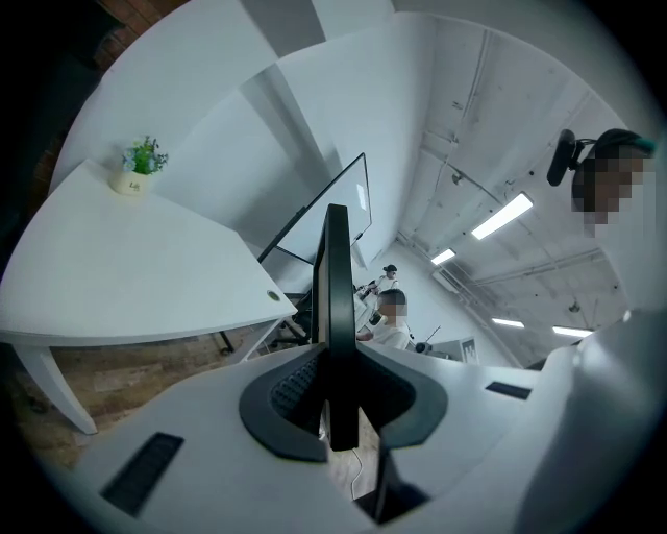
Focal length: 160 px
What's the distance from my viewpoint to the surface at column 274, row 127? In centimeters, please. Close to 68.6 cm.
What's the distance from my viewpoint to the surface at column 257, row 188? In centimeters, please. Close to 90.1 cm.
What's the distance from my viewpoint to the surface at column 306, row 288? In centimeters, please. Close to 264.1 cm.
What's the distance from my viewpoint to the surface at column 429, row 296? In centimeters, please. Close to 440.6 cm.
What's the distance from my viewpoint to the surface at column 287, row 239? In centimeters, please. Close to 101.9 cm.
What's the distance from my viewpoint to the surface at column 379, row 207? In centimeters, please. Close to 223.3 cm.
